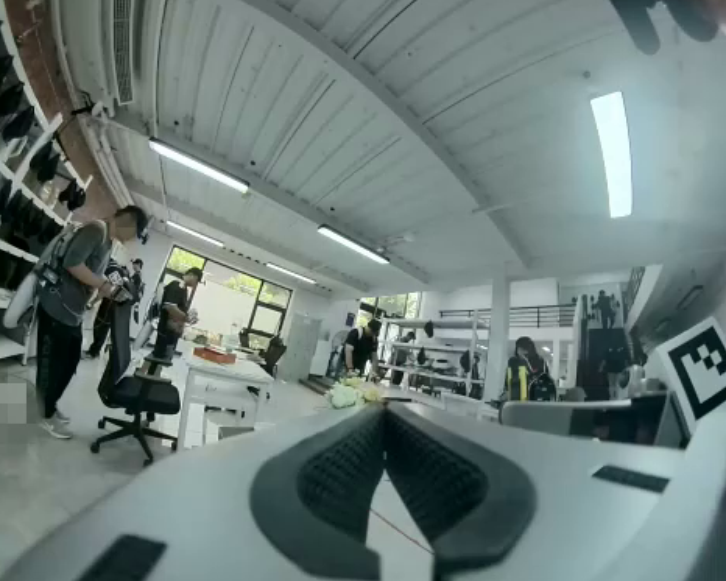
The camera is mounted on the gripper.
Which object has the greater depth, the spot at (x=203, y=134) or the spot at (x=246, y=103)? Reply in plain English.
Between the spot at (x=203, y=134) and the spot at (x=246, y=103), the one lying at greater depth is the spot at (x=203, y=134).
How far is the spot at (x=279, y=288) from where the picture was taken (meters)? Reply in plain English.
The spot at (x=279, y=288) sits 5.41 metres from the camera.
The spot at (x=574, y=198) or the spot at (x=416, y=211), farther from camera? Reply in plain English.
Comparing the spot at (x=574, y=198) with the spot at (x=416, y=211), the object at greater depth is the spot at (x=416, y=211).
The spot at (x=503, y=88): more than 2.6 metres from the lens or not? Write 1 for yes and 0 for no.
0
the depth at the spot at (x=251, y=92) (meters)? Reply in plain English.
The depth of the spot at (x=251, y=92) is 1.55 metres.
